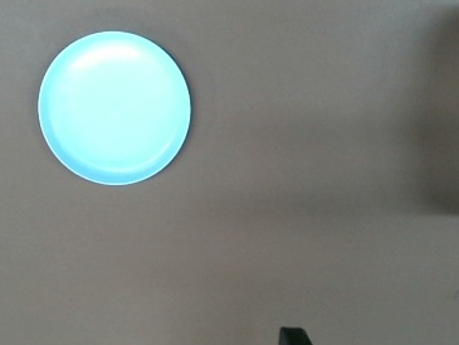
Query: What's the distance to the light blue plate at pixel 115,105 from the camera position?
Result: around 0.600 meters
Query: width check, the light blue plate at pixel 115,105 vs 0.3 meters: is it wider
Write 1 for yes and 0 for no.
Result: 0
